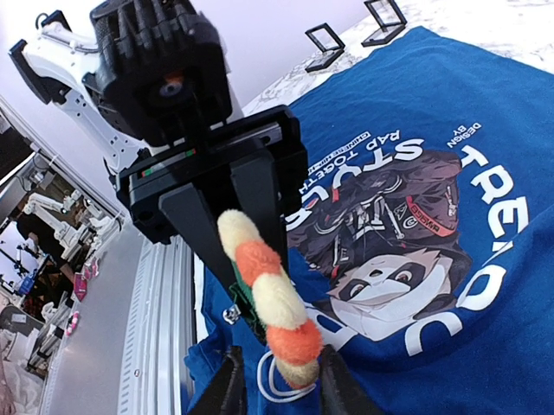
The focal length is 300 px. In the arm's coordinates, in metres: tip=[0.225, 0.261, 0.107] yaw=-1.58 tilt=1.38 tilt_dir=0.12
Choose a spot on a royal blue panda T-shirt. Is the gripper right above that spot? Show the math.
Royal blue panda T-shirt: pixel (421, 231)
Spot straight below the gripper: (366, 395)
Gap right in the picture ≈ 0.062 m
Gap up in the picture ≈ 0.092 m
Picture right, in the arm's axes = (cos(yaw), sin(yaw)) = (cos(-1.58), sin(-1.58)) = (-0.009, -1.000)
Picture up, in the arm's axes = (-sin(yaw), cos(yaw)) = (1.000, -0.009)
Move = gap right × picture right + gap up × picture up = 0.062 × (-0.009, -1.000) + 0.092 × (1.000, -0.009) = (0.091, -0.063) m
Target = tip + move = (0.225, 0.261) + (0.091, -0.063) = (0.316, 0.198) m
Distance to move = √(0.091² + (-0.063)²) = 0.111 m
Lined up (within 0.02 m)? 0.111 ≥ 0.02, so no
